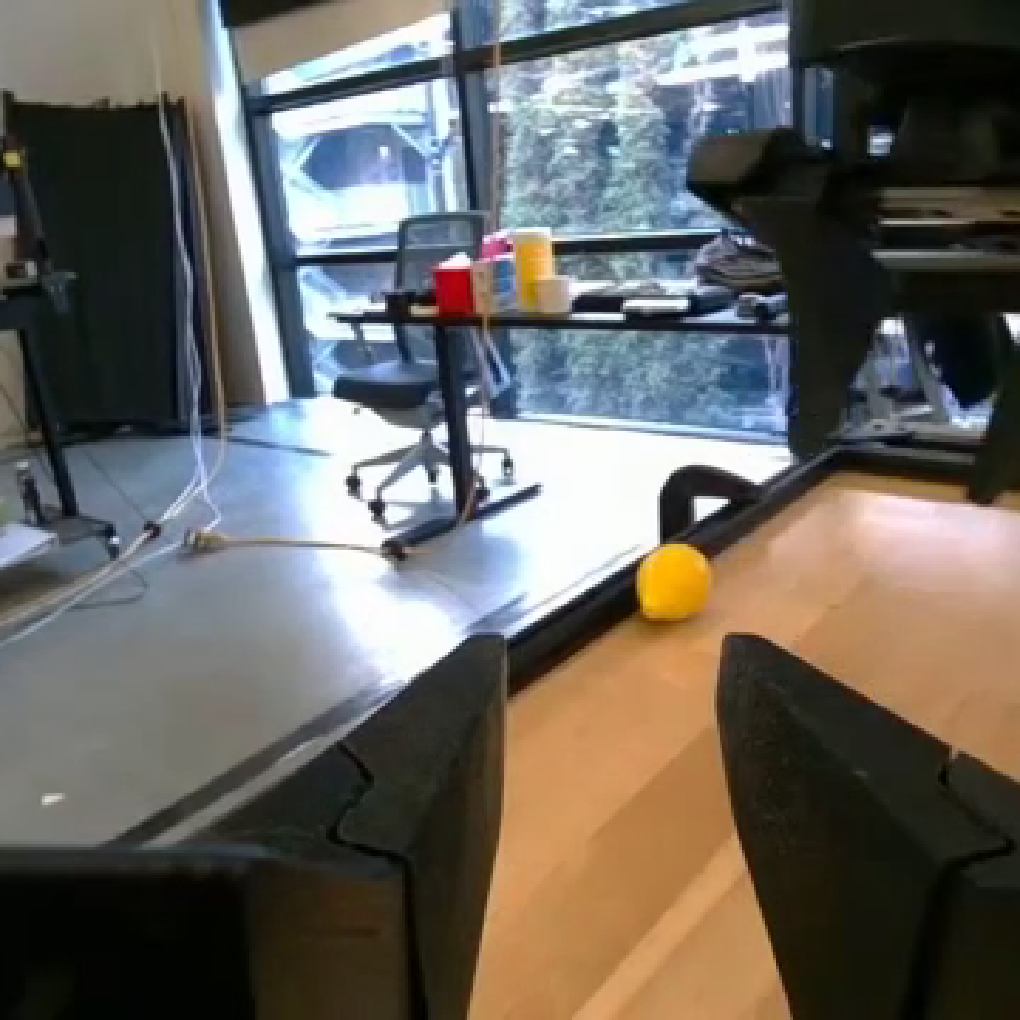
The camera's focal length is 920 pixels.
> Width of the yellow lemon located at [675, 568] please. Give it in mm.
40
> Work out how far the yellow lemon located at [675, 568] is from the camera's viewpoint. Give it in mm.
524
